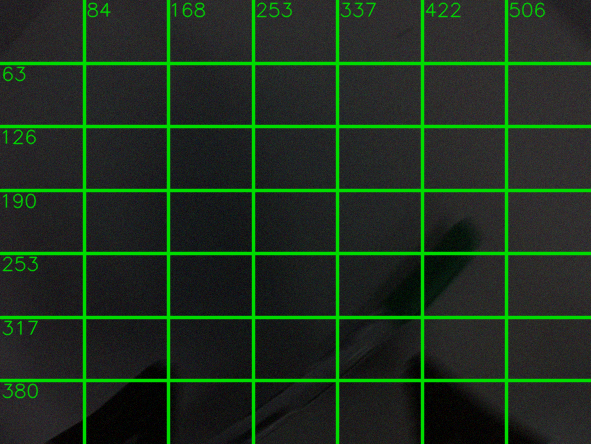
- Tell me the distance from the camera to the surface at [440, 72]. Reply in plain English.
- The distance between the lens and the surface at [440, 72] is 0.114 m.
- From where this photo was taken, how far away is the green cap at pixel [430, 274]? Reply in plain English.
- Along the camera's viewing axis, the green cap at pixel [430, 274] is 0.096 m out.
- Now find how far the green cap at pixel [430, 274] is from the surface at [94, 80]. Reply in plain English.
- The Euclidean distance from the surface at [94, 80] to the green cap at pixel [430, 274] measures 0.169 m.
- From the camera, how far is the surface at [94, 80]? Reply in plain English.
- The surface at [94, 80] appears at a camera distance of 0.126 m.
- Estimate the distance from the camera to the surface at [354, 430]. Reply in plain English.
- The camera is separated from the surface at [354, 430] by 0.097 m.
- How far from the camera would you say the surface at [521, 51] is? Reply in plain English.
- The picture puts the surface at [521, 51] at a depth of 0.114 m.
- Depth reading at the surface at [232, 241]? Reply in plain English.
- From where the picture was taken, the surface at [232, 241] is about 0.110 m away.
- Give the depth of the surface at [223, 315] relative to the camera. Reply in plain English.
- The z-distance from the camera to the surface at [223, 315] is 0.106 m.
